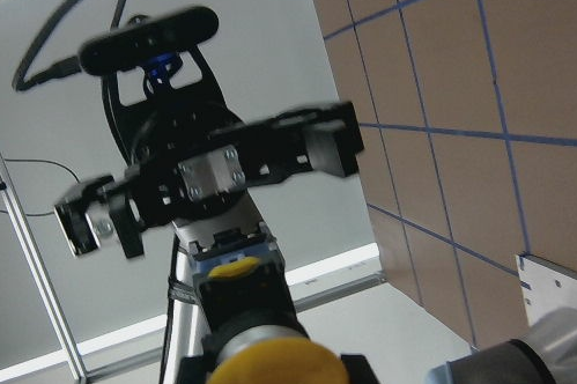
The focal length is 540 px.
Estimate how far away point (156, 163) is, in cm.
26.3
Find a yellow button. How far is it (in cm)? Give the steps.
Pixel: (235, 270)
Endpoints: (211, 277), (259, 261)
Apparent span = √((259 − 211)² + (277 − 261)²) = 51 px
True span ≈ 1.8 cm
Depth = focal length × true span / apparent span = 540 × 1.8 / 51 = 19.1 cm
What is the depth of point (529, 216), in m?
0.804
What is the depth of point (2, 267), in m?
2.417
